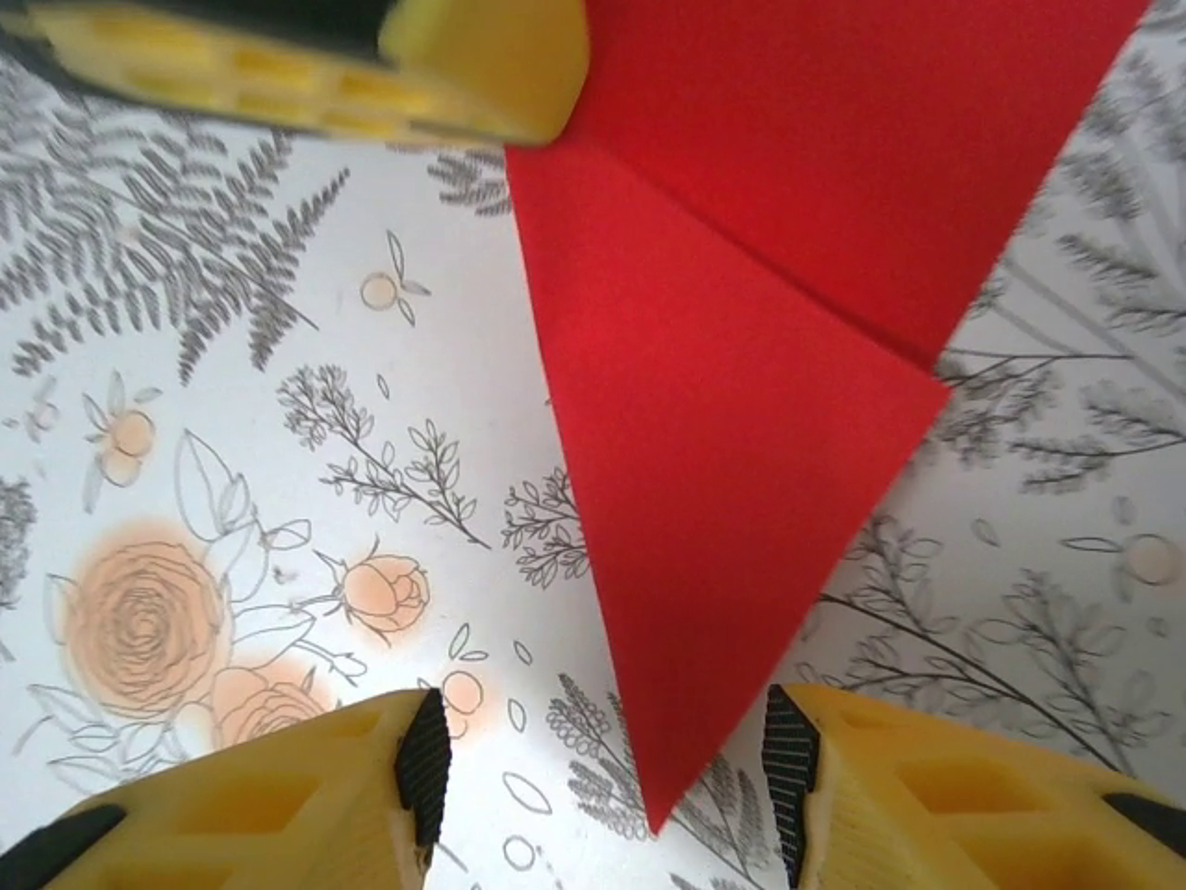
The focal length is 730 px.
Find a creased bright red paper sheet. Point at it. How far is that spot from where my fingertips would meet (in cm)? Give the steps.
Where the fingertips would meet: at (607, 720), depth: about 9.3 cm
Creased bright red paper sheet: at (784, 190), depth: about 14.4 cm
Forward = object depth - fingertip depth = 14.4 - 9.3 = 5.1 cm
Right of the fingertips: about 3.6 cm
Down from the fingertips: about -8.6 cm
Distance = sqrt(forward^2 + right^2 + down^2) = sqrt(5.1^2 + 3.6^2 + (-8.6)^2) = 10.6 cm
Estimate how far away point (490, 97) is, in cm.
8.8
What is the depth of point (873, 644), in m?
0.13
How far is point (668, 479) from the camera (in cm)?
14.2
